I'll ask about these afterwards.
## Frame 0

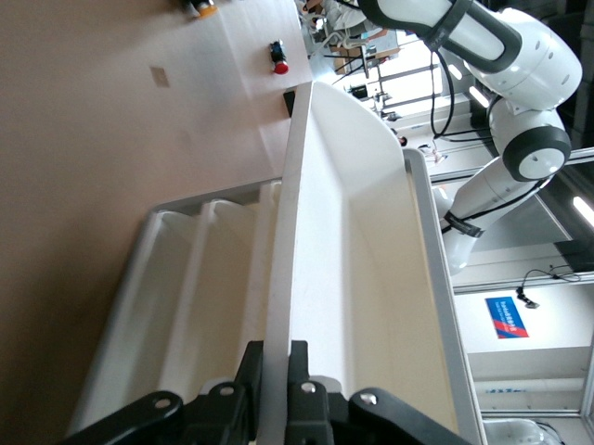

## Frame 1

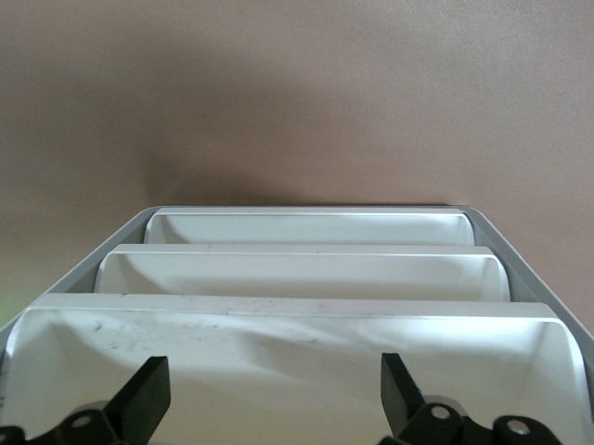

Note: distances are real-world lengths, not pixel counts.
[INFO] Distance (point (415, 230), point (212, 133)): 7 inches
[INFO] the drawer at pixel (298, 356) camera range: 7 inches
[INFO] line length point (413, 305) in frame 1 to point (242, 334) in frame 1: 3 inches
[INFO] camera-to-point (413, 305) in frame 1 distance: 7 inches
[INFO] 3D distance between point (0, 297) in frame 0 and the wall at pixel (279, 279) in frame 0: 8 inches
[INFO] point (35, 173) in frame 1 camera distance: 12 inches
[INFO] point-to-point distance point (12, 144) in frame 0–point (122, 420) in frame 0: 10 inches
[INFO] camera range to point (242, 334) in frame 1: 7 inches
